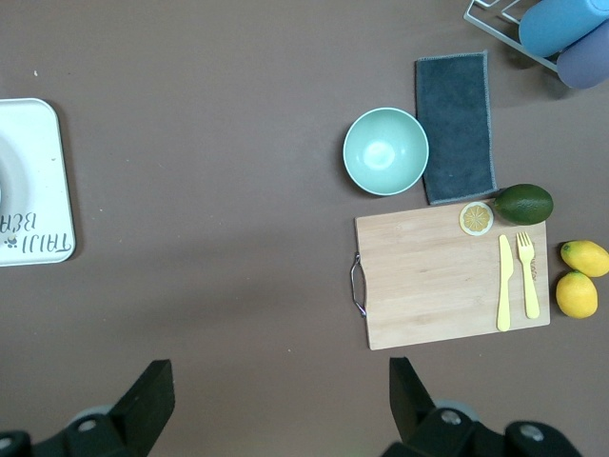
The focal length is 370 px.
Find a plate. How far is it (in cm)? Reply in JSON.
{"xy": [36, 228], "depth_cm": 60.0}
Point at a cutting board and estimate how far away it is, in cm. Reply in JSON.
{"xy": [430, 273], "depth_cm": 63.0}
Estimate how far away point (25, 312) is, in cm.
62.0
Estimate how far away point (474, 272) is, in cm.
63.3
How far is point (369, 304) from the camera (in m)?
0.63
